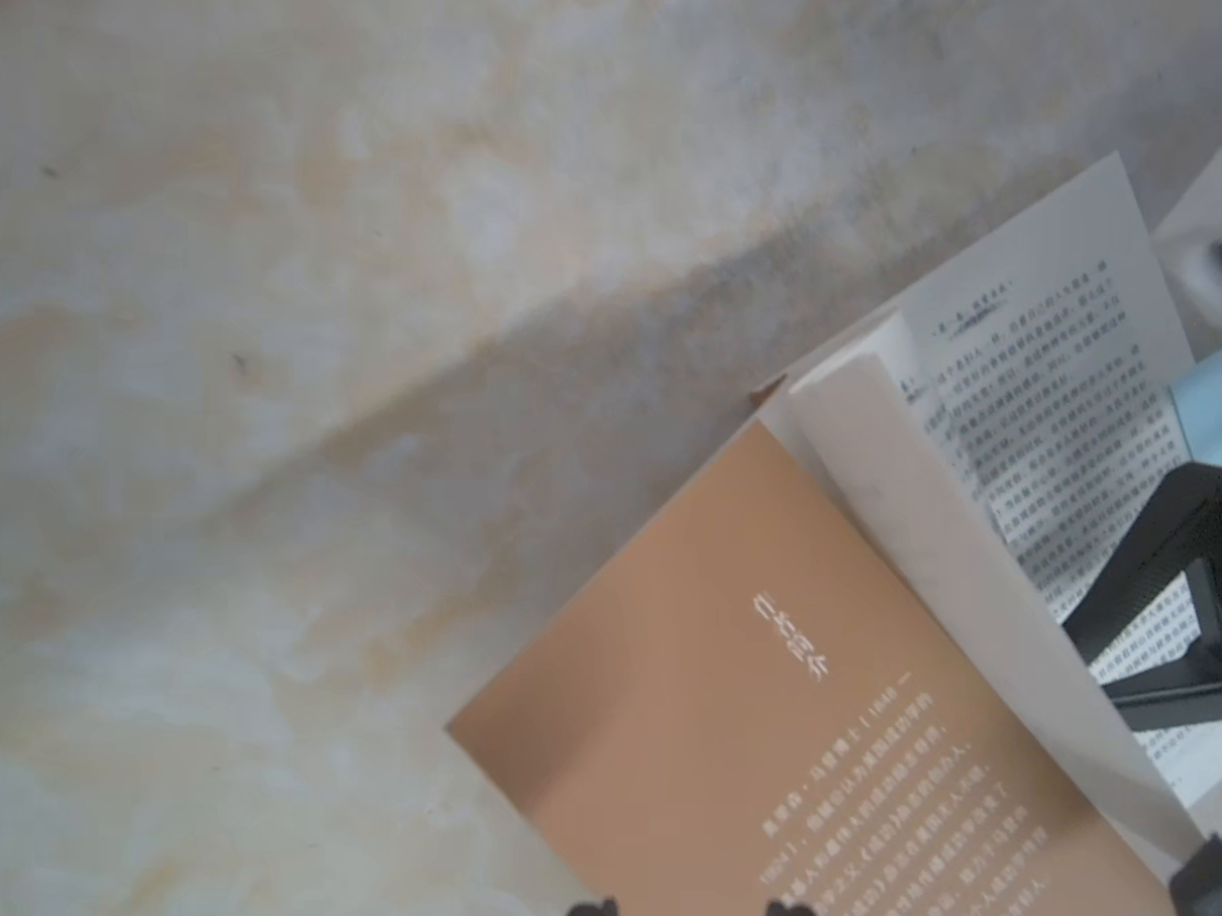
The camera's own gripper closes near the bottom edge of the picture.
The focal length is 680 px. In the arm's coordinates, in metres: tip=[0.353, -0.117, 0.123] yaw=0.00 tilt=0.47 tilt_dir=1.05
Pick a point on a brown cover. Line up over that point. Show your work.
Brown cover: at (745, 648)
Going straight down, the gripper lands at: (625, 820)
Offset right in the picture ≈ 0.023 m
Offset up in the picture ≈ 0.025 m
Picture right, in the arm's axes = (cos(yaw), sin(yaw)) = (cos(0.00), sin(0.00)) = (1.000, 0.000)
Picture up, in the arm's axes = (-sin(yaw), cos(yaw)) = (0.000, 1.000)
Move = offset right × picture right + offset up × picture up = 0.023 × (1.000, 0.000) + 0.025 × (0.000, 1.000) = (0.023, 0.025) m
New position = tip + move = (0.353, -0.117) + (0.023, 0.025) = (0.376, -0.092) m
Distance to move = √(0.023² + 0.025²) = 0.034 m
Already lined up (within 0.02 m)? 0.034 ≥ 0.02, so no
